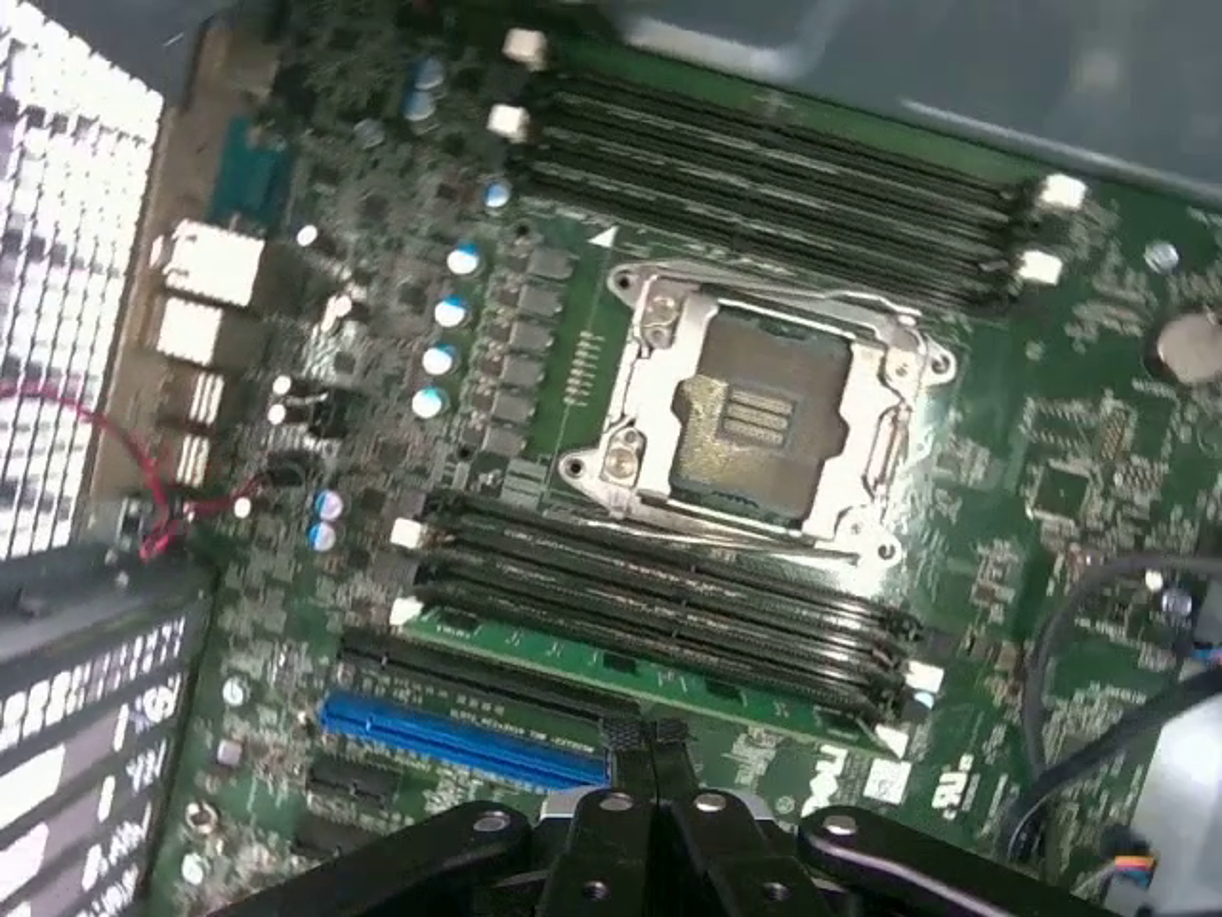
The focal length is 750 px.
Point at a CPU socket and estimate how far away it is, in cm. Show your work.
Position in the image: (766, 396)
Endpoints: (618, 378), (905, 444)
Span in pixels = sqrt((905 - 618)^2 + (444 - 378)^2) = 294 px
True span: about 8.4 cm
Depth = focal length * true span / span in pixels = 750 * 8.4 / 294 = 21.4 cm
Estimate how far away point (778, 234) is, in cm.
21.5
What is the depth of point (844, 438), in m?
0.22
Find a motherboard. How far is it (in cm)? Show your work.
Position in the image: (718, 402)
Endpoints: (226, 451), (1202, 538)
Span in pixels = sqrt((1202 - 226)^2 + (538 - 451)^2) = 980 px
True span: about 29.2 cm
Depth = focal length * true span / span in pixels = 750 * 29.2 / 980 = 22.3 cm
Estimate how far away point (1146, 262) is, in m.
0.22
